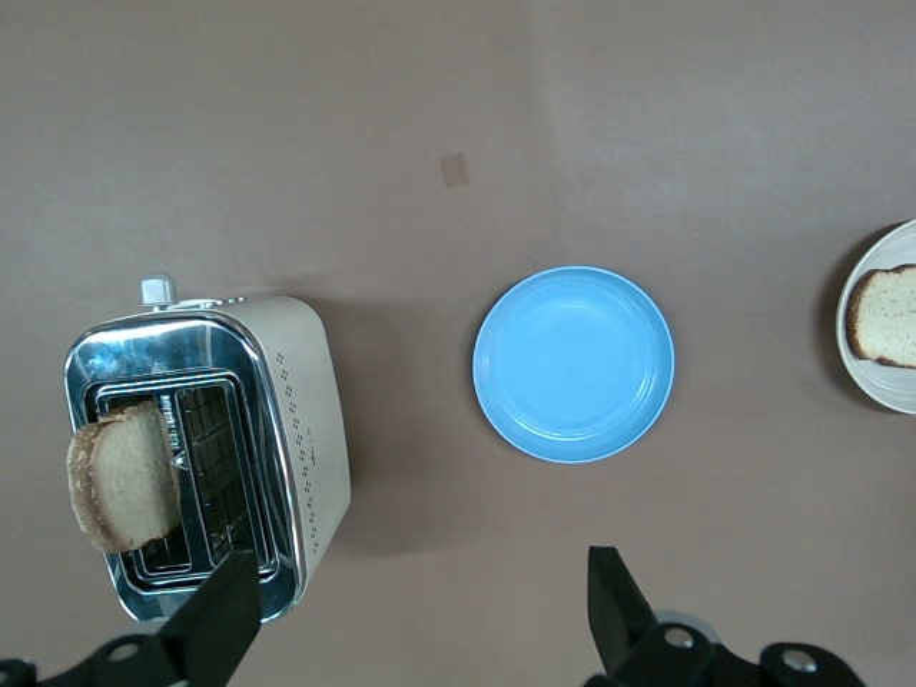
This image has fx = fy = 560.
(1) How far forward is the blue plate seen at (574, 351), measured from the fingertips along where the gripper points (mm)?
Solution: 400mm
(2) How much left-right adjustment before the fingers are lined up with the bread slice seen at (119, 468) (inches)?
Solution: Left by 8.9in
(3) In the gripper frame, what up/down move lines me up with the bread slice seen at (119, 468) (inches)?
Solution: Down by 1.5in
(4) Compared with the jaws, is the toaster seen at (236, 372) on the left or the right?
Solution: Left
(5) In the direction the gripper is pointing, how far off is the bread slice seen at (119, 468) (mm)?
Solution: 211mm
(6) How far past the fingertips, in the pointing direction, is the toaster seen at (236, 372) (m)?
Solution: 0.230m
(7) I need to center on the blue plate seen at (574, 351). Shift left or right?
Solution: Right
